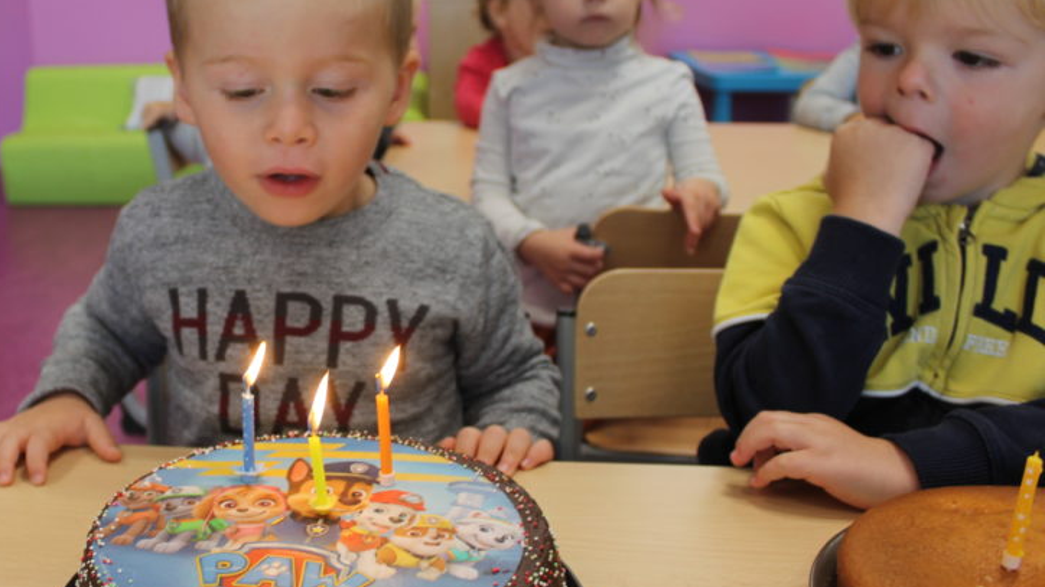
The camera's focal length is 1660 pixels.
How wide do my fingers need to spread to hold the blue candle at [250, 410]?
0.007 metres

Please compare the navy blue sleeve at [813, 330] and the lit candle at [384, 418] and say which is nearer to the camera.
the lit candle

camera to the blue candle at [250, 410] distance pls
0.916 metres

Along whichever side is longest, how long is the lit candle at [384, 418]?
0.077 metres

